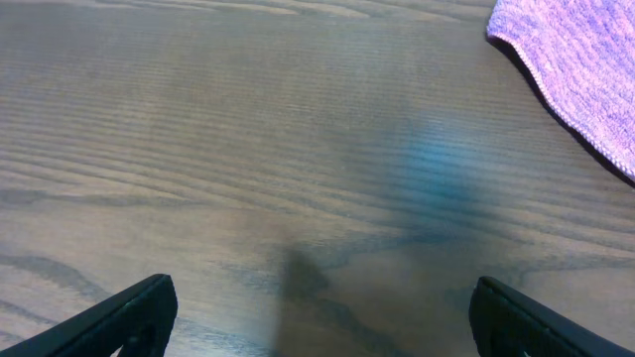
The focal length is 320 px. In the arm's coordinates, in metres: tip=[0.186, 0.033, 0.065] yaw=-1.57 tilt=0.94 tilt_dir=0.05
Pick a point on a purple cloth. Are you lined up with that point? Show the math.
Purple cloth: pixel (570, 36)
Where the gripper would land if lowered vertically: (328, 316)
Error right in the image ≈ 0.183 m
Error up in the image ≈ 0.194 m
Image right, in the arm's axes = (cos(yaw), sin(yaw)) = (cos(-1.57), sin(-1.57)) = (0.001, -1.000)
Image up, in the arm's axes = (-sin(yaw), cos(yaw)) = (1.000, 0.001)
Move = error right * image right + error up * image up = 0.183 * (0.001, -1.000) + 0.194 * (1.000, 0.001) = (0.194, -0.183) m
Goal = tip + move = (0.186, 0.033) + (0.194, -0.183) = (0.380, -0.150) m
Distance to move = sqrt(0.194^2 + (-0.183)^2) = 0.267 m
Lined up (within 0.02 m)? 0.267 >= 0.02, so no
